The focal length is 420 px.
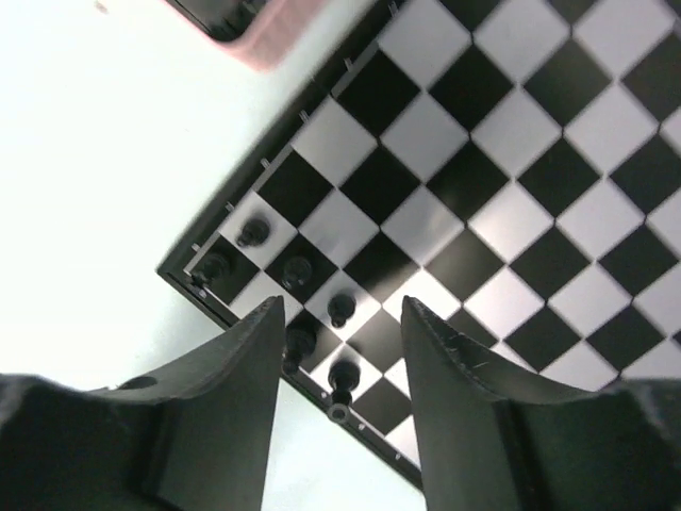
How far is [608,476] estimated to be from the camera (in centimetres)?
3.8

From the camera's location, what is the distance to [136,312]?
0.877ft

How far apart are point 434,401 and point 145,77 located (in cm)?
22.8

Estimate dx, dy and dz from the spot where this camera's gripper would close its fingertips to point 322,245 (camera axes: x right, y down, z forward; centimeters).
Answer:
(-1.1, -2.4, 7.9)

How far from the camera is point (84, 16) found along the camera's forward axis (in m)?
0.221

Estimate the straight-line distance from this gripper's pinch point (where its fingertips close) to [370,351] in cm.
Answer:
10.3

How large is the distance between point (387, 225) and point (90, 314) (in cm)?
20.4

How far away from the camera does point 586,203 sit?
210mm

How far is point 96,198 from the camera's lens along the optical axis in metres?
0.248

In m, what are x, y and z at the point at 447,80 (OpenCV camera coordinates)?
(0.049, -0.086, 0.200)

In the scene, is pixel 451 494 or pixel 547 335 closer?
pixel 451 494

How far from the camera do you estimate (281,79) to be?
22.0cm

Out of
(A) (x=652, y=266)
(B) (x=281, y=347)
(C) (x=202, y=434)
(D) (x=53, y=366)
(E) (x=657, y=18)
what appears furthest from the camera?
(D) (x=53, y=366)

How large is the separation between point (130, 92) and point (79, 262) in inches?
4.40

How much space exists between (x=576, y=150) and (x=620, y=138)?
0.069 feet

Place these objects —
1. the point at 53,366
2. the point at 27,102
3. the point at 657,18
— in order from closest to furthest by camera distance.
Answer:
the point at 657,18 < the point at 27,102 < the point at 53,366

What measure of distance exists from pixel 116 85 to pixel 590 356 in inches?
12.05

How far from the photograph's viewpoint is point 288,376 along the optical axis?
251 millimetres

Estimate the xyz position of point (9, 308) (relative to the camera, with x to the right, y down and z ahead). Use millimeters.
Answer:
(-225, 34, 276)

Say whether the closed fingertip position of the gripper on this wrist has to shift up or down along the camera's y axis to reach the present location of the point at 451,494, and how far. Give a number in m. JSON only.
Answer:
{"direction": "down", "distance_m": 0.030}

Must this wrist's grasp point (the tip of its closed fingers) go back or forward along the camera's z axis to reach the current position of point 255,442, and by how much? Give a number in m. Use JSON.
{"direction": "back", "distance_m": 0.048}

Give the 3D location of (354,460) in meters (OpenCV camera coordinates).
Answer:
(0.007, 0.139, 0.285)

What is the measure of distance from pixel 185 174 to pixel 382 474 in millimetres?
235

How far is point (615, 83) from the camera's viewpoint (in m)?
0.193

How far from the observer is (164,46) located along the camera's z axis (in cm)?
22.1

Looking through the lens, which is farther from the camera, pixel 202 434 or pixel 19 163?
pixel 19 163

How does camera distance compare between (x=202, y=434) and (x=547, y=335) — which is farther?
(x=547, y=335)
